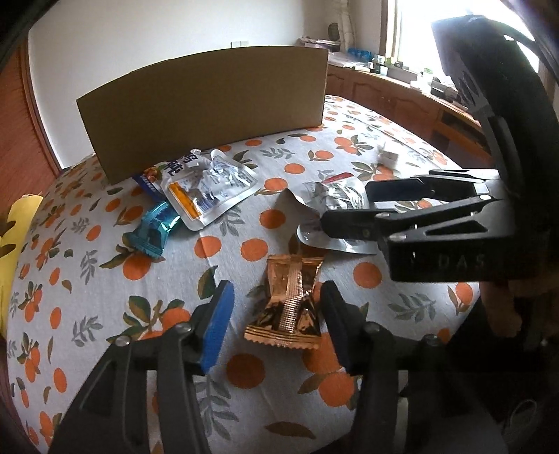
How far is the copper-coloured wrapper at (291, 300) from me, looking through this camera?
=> Approximately 10.4 centimeters.
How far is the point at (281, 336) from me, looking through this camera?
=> Approximately 9.3 centimeters.
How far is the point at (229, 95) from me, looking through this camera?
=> Approximately 19.6 centimeters.
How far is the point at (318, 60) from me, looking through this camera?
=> Approximately 19.9 centimeters.
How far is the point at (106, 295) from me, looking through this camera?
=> Approximately 11.4 centimeters.
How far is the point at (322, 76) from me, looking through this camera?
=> Approximately 22.0 centimeters.
